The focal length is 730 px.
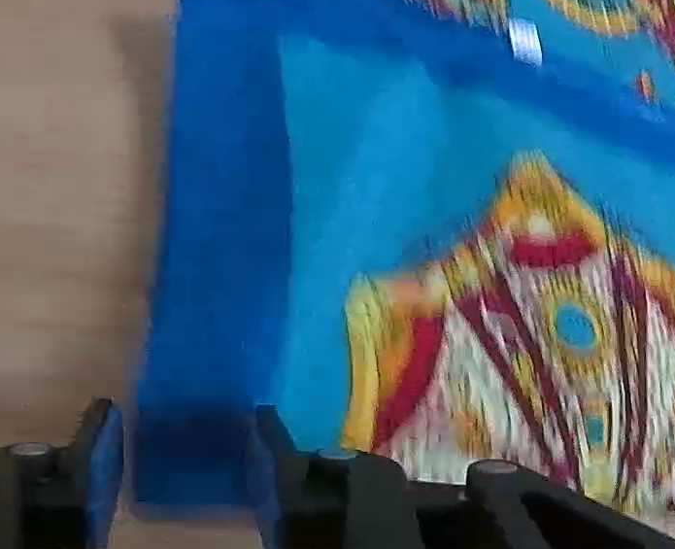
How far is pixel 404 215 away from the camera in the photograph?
0.826ft

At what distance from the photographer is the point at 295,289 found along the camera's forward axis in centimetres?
22.5

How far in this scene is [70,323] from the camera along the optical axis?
20.5 centimetres

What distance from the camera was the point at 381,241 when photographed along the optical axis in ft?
0.799

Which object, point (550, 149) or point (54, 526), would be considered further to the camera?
point (550, 149)

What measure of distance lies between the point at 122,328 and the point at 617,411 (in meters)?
0.176

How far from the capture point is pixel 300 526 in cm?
9.8

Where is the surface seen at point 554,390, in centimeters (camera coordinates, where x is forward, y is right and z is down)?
(24.5, 7.7, 4.0)

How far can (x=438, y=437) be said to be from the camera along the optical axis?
22.3cm

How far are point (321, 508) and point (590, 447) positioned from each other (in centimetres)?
17.1

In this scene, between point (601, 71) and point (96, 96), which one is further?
point (601, 71)

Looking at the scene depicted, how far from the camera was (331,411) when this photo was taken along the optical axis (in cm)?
21.3

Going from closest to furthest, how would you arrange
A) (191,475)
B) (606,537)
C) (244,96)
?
1. (606,537)
2. (191,475)
3. (244,96)

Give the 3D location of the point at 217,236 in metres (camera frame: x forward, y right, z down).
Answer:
(0.227, -0.038, -0.012)

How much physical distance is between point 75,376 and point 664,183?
26.5 cm

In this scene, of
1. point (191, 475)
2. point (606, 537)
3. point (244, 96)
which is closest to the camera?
point (606, 537)

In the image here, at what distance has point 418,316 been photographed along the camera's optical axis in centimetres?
23.7

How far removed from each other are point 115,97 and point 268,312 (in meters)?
0.096

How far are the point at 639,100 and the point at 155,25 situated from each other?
22.8cm

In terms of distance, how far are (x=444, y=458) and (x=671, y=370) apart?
4.46 inches

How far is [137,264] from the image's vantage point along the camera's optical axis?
0.220m

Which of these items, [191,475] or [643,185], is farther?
[643,185]

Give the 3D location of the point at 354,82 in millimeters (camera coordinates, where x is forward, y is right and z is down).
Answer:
(269, 8, -72)
